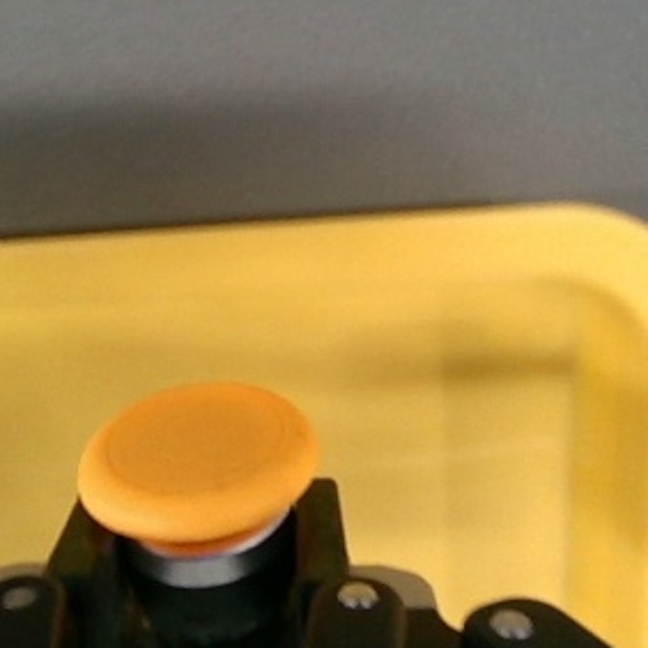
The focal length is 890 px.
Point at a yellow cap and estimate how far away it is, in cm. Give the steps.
Pixel: (194, 467)
Edge pixels: (79, 468), (313, 468)
Apparent span = 313 - 79 = 234 px
Real span ≈ 3.7 cm
Depth = focal length · real span / apparent span = 890 · 3.7 / 234 = 14.1 cm
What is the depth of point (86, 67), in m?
0.194
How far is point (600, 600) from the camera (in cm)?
21.8
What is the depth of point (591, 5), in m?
0.185
